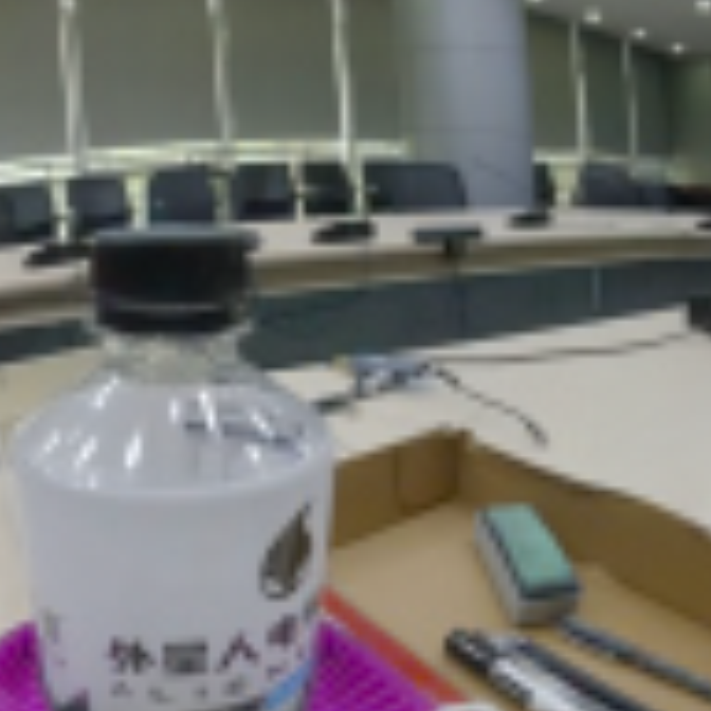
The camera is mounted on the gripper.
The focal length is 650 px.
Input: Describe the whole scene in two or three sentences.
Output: A clear plastic bottle with a black cap and a pale label stands in the foreground, next to an open cardboard box holding a green-topped block and some pens or markers. Behind them are pale tables with a cable lying on top, and a row of dark chairs. A large round column and grey window blinds fill the background.
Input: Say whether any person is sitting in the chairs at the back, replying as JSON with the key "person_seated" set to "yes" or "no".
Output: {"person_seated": "no"}
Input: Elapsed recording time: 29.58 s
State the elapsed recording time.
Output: 29.58 s
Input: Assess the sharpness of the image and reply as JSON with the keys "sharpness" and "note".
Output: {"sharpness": "low", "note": "The whole image looks soft and blurry, with little fine detail."}
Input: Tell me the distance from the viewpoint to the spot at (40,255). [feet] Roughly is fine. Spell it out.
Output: Six feet.
